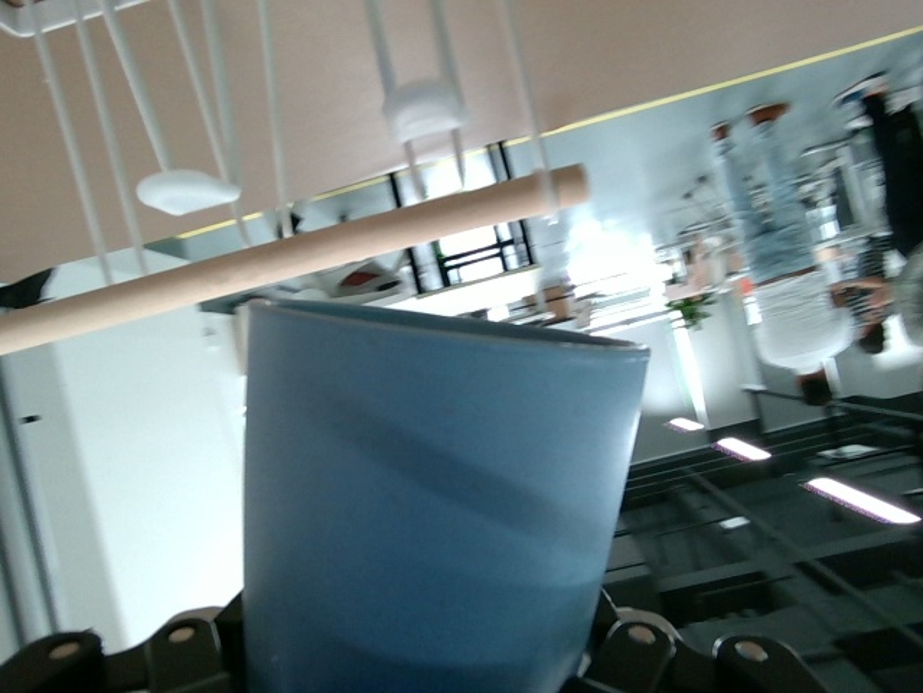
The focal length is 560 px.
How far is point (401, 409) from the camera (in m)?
0.077
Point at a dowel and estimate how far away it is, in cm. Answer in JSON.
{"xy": [289, 259], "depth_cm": 18.9}
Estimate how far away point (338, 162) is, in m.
0.556
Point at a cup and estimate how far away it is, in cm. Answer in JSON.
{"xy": [433, 507], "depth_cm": 7.9}
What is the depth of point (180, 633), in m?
0.108
